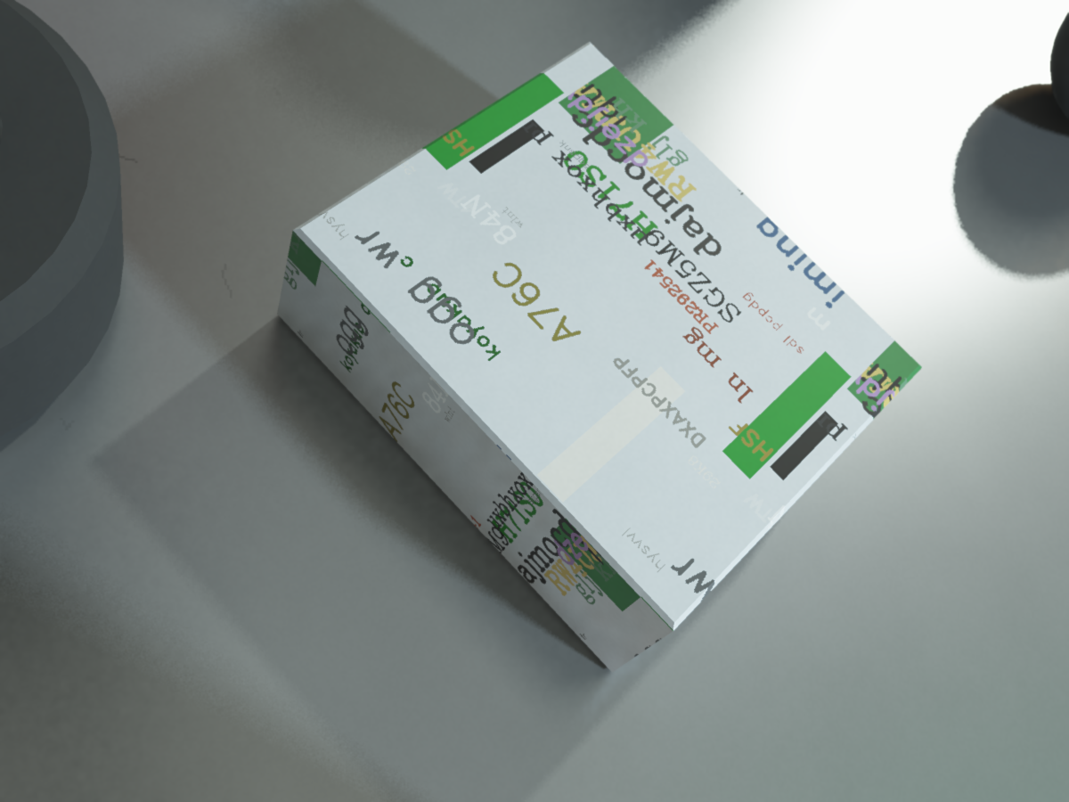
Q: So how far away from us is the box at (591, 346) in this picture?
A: 19.9 cm
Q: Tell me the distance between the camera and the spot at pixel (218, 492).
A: 20.1 cm
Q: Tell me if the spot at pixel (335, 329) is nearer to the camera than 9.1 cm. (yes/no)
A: No
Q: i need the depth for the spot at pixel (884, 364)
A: 21.4 cm
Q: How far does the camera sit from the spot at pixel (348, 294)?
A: 19.2 cm
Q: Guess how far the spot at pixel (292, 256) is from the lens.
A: 19.9 cm
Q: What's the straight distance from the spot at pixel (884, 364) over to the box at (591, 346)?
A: 5.5 cm
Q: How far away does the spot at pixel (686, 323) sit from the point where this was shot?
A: 20.6 cm
